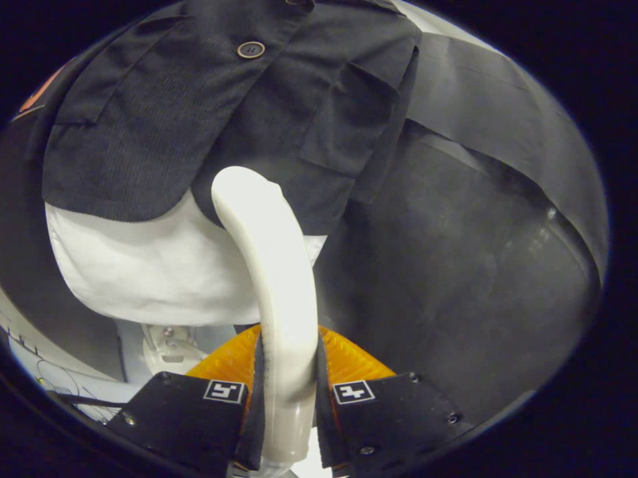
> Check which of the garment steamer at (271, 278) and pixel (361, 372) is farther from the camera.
The garment steamer at (271, 278), I'd say.
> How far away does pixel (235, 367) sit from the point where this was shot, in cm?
Pixel (235, 367) sits about 7.9 cm away.
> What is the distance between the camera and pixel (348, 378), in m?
I'd say 0.076 m.
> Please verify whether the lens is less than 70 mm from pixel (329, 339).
no
